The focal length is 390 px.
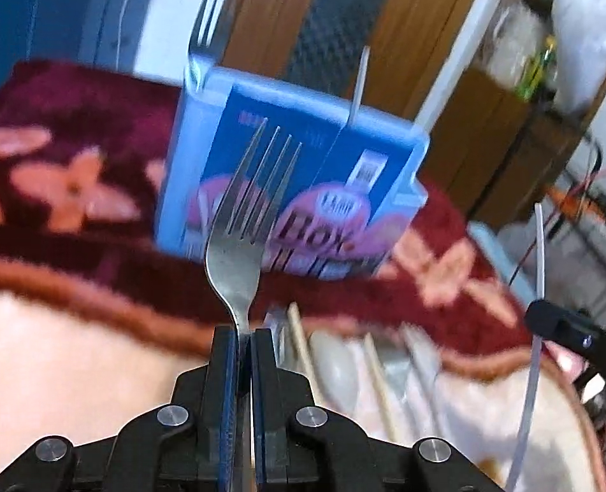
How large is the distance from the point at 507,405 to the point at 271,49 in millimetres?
1425

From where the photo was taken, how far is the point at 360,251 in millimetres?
294

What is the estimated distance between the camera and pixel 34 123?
0.283 meters

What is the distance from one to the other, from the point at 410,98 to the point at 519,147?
3.229ft

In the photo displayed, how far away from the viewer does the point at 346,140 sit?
0.222m

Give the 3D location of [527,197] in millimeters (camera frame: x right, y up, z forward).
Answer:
(502, 102, 769)

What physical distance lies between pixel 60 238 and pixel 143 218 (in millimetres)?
70

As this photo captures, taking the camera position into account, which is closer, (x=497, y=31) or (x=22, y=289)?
(x=22, y=289)

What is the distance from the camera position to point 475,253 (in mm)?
457

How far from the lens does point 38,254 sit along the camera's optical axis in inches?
7.67

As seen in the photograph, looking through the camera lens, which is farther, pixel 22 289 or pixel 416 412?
pixel 416 412

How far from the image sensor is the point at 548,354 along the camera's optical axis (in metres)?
0.354

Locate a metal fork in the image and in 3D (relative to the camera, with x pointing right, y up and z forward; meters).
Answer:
[249, 221], at (-0.019, 0.008, 0.136)

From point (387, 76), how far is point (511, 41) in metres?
0.529

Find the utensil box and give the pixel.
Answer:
(287,183)

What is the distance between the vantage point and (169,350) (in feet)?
0.636

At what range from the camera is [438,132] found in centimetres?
138.1

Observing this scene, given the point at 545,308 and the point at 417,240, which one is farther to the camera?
the point at 417,240

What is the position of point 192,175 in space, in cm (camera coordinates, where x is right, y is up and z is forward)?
(-6.4, 4.1, 22.0)
